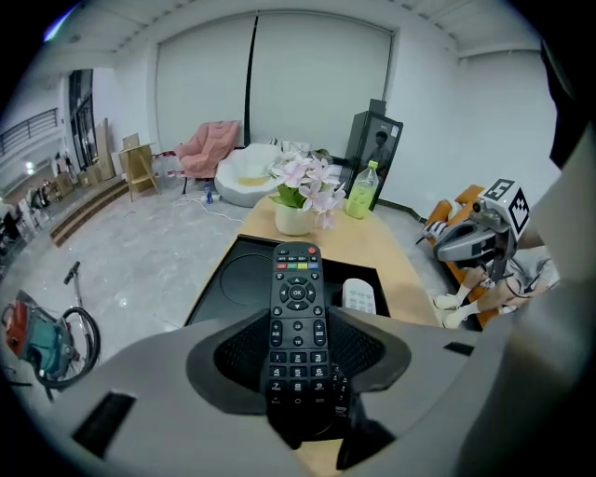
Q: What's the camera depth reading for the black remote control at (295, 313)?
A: 0.10 m
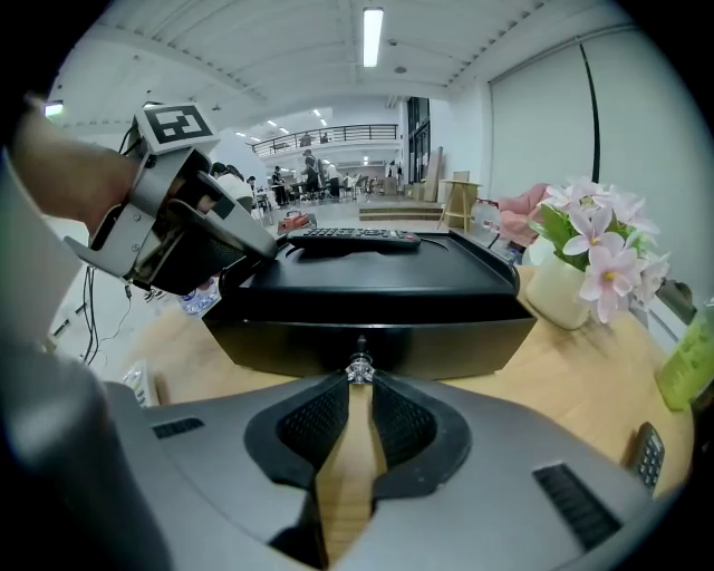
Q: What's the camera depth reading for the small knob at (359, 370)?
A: 0.10 m
